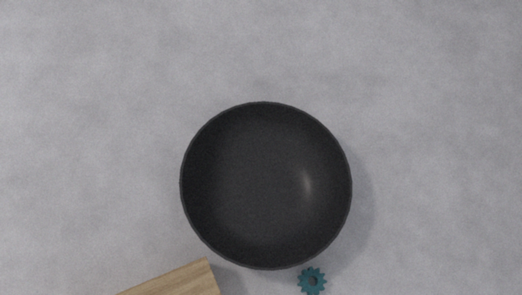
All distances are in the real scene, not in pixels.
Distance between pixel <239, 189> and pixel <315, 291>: 14.5 cm
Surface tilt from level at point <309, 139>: 52°
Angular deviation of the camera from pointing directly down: 19°
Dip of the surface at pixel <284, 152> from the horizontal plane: 33°
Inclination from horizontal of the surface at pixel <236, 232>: 32°
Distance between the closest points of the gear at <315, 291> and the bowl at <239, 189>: 2.3 cm
